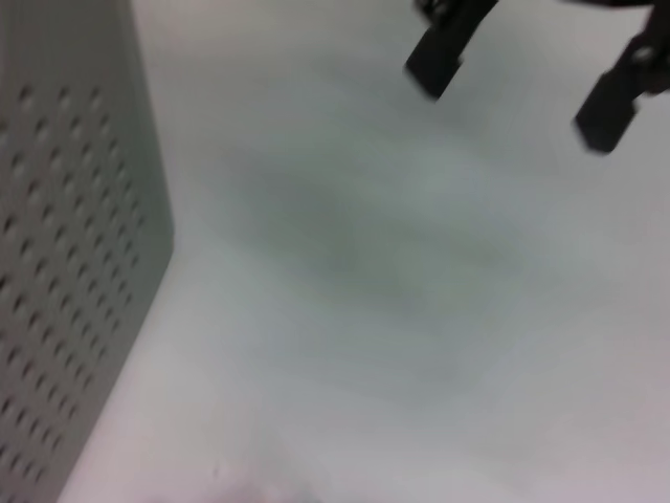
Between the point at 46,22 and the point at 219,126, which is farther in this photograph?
the point at 219,126

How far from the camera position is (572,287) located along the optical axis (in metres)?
0.281

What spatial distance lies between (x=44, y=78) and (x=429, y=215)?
191mm

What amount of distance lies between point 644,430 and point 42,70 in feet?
0.796

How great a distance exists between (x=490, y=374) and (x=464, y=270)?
47 millimetres

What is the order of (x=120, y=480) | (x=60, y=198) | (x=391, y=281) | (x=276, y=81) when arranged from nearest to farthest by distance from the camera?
(x=60, y=198) → (x=120, y=480) → (x=391, y=281) → (x=276, y=81)

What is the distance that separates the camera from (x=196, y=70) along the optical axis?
12.84 inches

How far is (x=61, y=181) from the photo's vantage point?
156 millimetres

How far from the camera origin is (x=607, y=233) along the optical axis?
29.6 cm

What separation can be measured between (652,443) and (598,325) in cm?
5.0

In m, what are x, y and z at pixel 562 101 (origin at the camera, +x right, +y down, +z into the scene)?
(0.122, -0.081, 0.336)

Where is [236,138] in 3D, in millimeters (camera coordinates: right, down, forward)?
(-44, -56, 306)

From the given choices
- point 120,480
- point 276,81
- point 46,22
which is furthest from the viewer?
point 276,81

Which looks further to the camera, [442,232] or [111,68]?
[442,232]

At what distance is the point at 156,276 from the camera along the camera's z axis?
247 millimetres

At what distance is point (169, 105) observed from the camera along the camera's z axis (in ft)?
1.028

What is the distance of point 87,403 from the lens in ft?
0.692

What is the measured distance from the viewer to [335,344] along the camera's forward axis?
0.850ft

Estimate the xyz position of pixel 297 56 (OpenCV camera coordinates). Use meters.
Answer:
(-0.016, -0.105, 0.337)

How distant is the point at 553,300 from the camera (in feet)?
0.908

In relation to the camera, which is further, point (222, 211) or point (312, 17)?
point (312, 17)

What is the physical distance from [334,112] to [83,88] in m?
0.180

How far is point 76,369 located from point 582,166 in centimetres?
24.7
